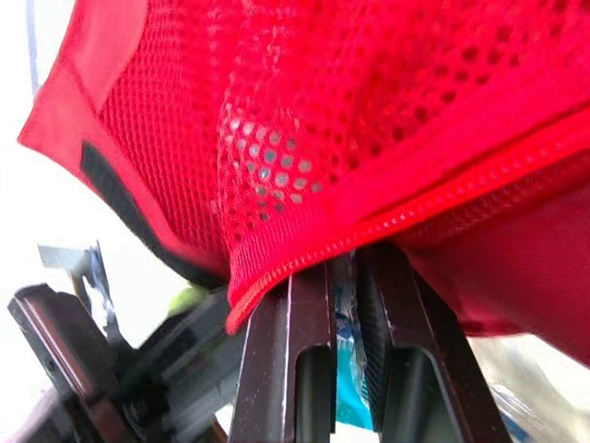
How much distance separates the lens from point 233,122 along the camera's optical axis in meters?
0.088

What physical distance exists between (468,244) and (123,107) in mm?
113

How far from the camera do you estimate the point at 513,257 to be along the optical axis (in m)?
0.073

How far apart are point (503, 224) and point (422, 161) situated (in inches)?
0.97

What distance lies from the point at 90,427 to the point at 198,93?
104 millimetres

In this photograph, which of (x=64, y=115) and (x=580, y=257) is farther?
(x=64, y=115)

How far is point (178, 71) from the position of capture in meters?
0.104

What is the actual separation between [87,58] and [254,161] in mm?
86

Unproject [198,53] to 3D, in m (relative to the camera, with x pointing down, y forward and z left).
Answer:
(-0.047, 0.098, 0.027)

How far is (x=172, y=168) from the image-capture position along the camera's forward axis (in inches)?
4.51

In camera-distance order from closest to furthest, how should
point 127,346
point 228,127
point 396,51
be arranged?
point 396,51 → point 228,127 → point 127,346

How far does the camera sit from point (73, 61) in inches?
5.00

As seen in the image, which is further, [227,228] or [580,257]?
[227,228]

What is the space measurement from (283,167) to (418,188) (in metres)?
0.032

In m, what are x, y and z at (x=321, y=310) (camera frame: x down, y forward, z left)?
(0.016, 0.063, -0.004)

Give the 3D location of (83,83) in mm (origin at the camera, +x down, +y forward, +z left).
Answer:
(-50, 128, 77)

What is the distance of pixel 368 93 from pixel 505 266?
0.046 m

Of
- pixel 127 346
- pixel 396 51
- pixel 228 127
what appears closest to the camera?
pixel 396 51

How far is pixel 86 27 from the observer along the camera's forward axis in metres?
0.120

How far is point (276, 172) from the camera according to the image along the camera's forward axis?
0.083 meters

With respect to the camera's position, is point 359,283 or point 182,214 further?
point 182,214

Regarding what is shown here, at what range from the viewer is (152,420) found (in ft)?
0.375

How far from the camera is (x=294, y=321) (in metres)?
0.062
